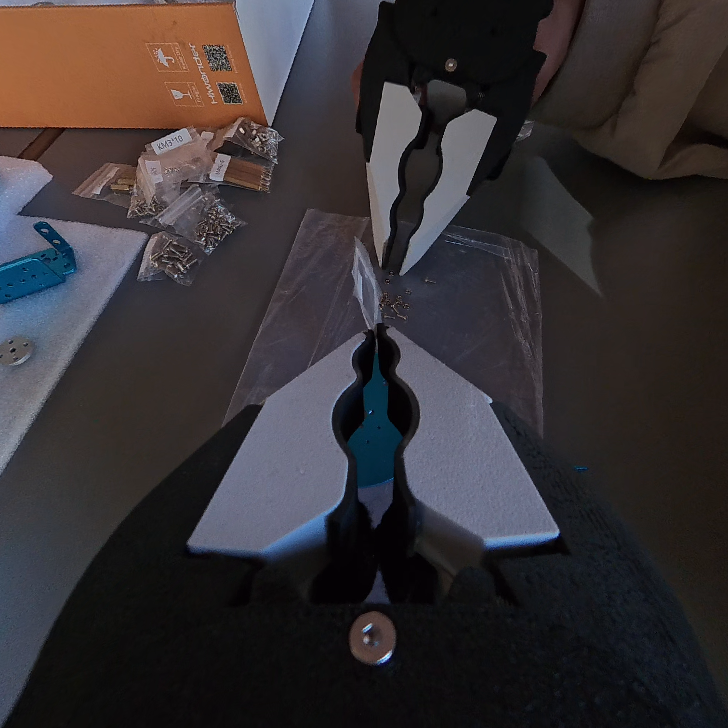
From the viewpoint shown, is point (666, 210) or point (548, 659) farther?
point (666, 210)

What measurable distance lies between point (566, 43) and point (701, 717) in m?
0.325

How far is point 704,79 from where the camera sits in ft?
0.774

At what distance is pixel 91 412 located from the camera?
0.763 feet

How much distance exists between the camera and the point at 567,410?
0.701 ft

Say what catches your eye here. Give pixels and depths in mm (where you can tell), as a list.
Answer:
- tan sleeve (650, 58): 244 mm
- small clear bag (365, 283)
- open orange box (69, 65): 316 mm

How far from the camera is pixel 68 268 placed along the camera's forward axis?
279mm

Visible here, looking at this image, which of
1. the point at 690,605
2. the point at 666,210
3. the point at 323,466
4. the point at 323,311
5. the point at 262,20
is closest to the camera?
the point at 323,466

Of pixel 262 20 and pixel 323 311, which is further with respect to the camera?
pixel 262 20

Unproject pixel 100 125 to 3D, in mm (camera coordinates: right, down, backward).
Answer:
(-232, -211, -359)

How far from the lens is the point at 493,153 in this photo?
0.702 ft

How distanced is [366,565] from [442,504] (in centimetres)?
13.5

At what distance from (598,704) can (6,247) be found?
39.9cm

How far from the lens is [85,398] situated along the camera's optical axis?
23.7 centimetres

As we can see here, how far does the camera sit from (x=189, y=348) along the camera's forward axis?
0.249 m

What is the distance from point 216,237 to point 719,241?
35.8 cm

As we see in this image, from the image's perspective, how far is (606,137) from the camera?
27.6 cm

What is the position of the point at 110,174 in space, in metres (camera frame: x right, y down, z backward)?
(-0.204, -0.153, -0.326)
